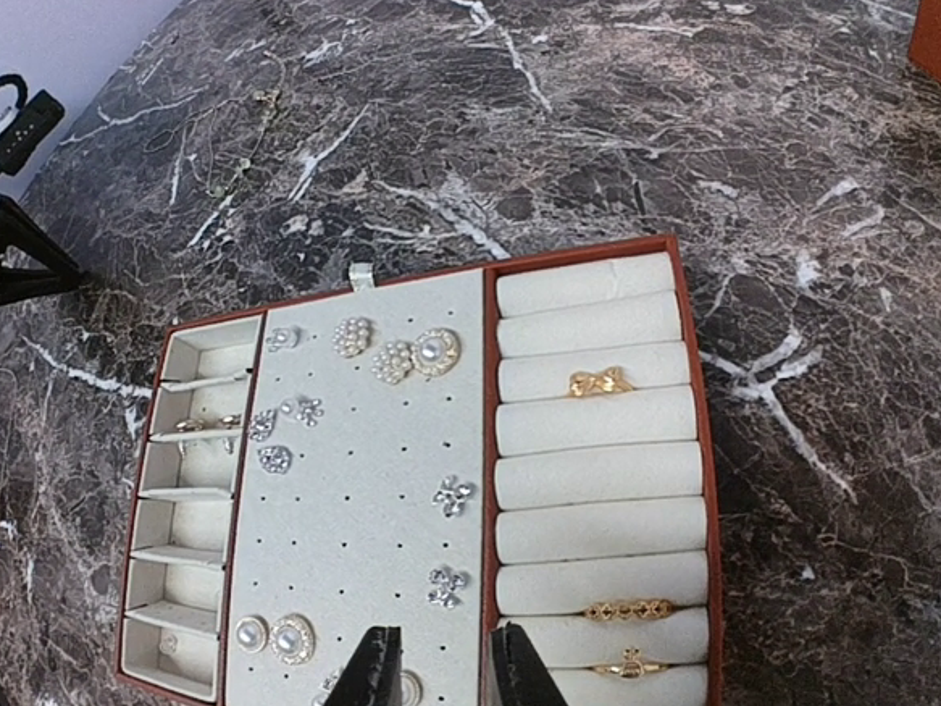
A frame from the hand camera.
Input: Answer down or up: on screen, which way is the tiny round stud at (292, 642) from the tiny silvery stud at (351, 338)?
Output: Down.
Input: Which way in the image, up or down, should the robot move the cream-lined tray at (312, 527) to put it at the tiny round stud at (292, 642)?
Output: Down.
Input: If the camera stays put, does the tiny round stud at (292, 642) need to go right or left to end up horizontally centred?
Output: Right.
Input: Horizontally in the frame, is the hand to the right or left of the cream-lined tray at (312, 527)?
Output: Right.
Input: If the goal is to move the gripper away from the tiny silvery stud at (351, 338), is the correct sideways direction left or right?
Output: Right.
